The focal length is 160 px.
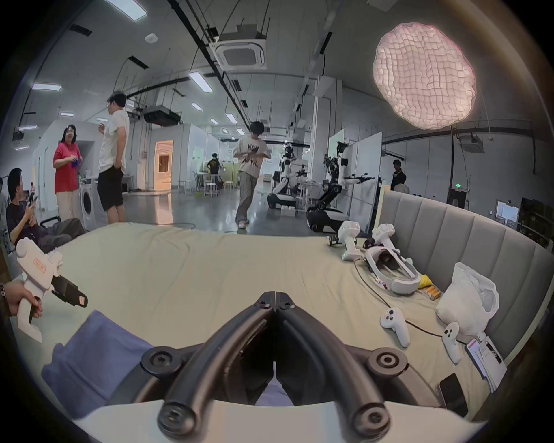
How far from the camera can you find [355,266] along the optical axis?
66.8 cm

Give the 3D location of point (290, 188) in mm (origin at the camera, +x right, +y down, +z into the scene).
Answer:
(346, -881, 4228)

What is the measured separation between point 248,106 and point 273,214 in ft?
19.474

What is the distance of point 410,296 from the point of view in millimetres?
438

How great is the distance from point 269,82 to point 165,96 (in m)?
4.249

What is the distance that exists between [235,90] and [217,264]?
7.612 meters

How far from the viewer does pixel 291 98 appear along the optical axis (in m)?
5.761

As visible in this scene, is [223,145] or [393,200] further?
[223,145]

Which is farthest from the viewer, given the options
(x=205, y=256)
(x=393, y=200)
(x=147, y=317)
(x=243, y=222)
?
(x=243, y=222)

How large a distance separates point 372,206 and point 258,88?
643.6 centimetres

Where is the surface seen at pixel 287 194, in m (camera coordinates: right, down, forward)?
(0.256, -0.694, 4.126)

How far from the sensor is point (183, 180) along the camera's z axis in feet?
18.649

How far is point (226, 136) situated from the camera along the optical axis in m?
6.644

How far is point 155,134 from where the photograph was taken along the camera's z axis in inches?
207.11

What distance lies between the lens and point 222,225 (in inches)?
101.49

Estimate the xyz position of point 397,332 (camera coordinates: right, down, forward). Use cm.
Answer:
(32.0, 29.5, 29.2)

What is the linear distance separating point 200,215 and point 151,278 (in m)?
2.828

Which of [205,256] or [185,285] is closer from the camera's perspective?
[185,285]

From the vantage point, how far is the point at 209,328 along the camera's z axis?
31.7 centimetres

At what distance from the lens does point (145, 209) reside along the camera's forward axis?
3.084 meters

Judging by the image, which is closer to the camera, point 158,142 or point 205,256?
point 205,256

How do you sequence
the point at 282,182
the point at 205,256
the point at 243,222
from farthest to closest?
the point at 282,182 > the point at 243,222 > the point at 205,256

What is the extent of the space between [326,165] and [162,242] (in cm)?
260.3
